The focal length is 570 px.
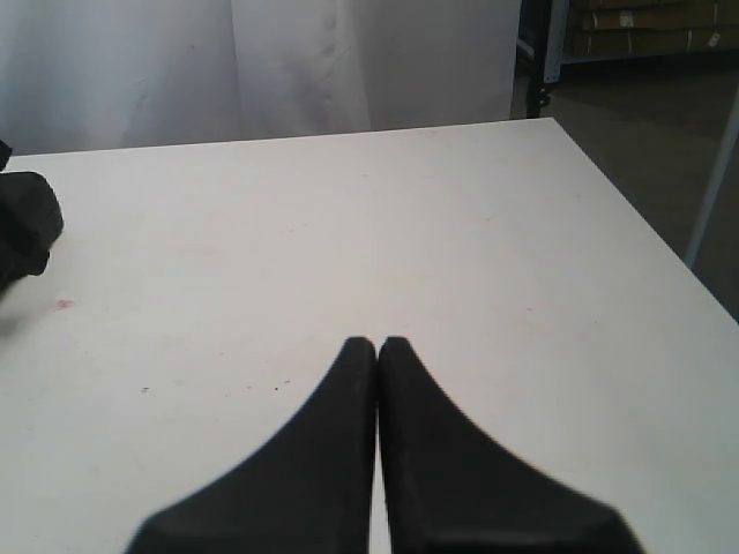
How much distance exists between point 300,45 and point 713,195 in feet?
2.575

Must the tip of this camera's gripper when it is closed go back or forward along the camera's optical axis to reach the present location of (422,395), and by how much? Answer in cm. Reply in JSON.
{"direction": "back", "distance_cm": 3.0}

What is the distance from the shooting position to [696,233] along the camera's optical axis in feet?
3.558

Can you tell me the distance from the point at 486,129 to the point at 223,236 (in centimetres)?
34.7

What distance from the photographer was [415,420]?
82 millimetres

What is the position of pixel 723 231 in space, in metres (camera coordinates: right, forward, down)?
(1.117, 1.808, -0.069)

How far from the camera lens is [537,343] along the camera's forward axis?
0.376 m

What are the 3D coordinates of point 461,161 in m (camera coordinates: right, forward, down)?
(0.100, 0.611, -0.099)

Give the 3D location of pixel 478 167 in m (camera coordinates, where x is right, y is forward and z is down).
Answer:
(0.115, 0.596, -0.090)

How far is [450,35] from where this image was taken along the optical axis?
82.9cm

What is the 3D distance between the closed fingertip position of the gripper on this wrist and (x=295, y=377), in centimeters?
24.9

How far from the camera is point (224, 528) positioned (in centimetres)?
5.3

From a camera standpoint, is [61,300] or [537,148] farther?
[537,148]

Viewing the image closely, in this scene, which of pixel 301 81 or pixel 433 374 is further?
pixel 301 81

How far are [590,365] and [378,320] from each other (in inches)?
5.55

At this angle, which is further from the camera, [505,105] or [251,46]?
[505,105]

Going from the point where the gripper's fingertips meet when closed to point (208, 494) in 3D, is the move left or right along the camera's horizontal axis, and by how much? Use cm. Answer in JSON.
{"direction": "left", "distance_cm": 1.9}

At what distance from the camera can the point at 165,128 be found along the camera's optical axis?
2.633 feet

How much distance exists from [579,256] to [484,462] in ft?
1.363

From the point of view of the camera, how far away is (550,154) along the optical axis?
24.20 inches

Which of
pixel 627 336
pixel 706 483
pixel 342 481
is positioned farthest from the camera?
pixel 627 336

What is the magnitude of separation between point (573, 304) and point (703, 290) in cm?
9.6

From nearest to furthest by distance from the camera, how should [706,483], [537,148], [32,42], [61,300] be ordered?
1. [706,483]
2. [61,300]
3. [537,148]
4. [32,42]

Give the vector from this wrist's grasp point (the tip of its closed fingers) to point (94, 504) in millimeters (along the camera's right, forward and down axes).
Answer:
(-142, 173, 95)

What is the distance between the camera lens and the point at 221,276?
0.455 meters

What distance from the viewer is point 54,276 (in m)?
0.464

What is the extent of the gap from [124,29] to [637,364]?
28.12 inches
